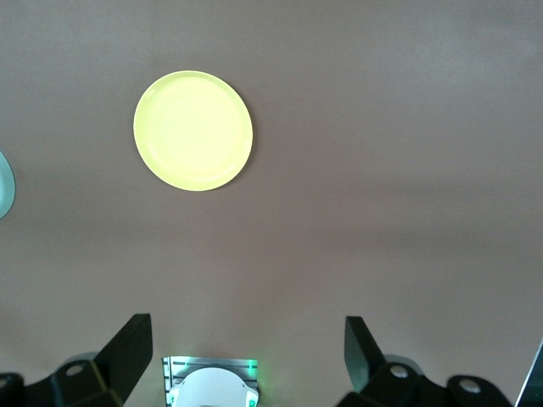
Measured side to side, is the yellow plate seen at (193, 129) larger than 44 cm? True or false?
false
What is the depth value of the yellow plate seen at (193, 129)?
around 52.4 cm
